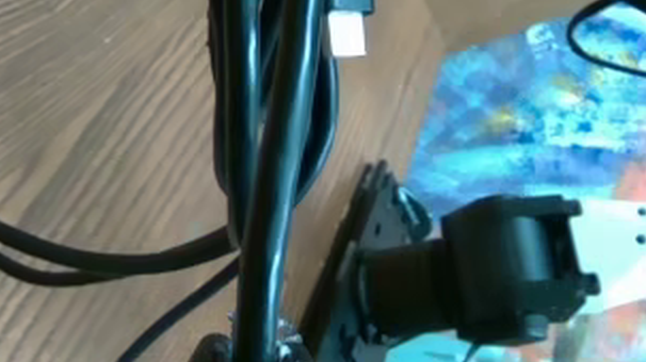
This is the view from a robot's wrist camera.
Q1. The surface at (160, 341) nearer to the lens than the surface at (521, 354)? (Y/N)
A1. Y

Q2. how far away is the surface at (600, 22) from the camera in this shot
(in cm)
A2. 93 cm

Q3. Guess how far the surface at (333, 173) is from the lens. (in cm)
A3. 57 cm

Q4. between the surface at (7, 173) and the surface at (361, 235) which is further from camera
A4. the surface at (361, 235)

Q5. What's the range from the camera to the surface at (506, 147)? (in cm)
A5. 106 cm

